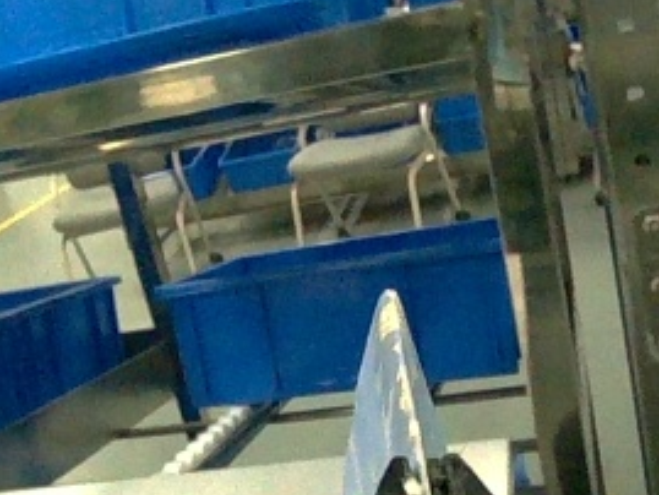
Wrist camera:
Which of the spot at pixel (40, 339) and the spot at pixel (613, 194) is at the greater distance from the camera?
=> The spot at pixel (40, 339)
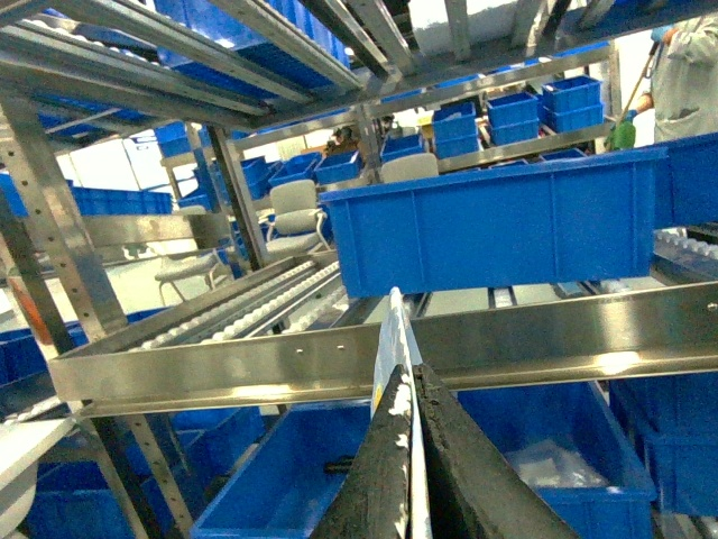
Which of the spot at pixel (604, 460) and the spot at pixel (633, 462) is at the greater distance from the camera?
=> The spot at pixel (604, 460)
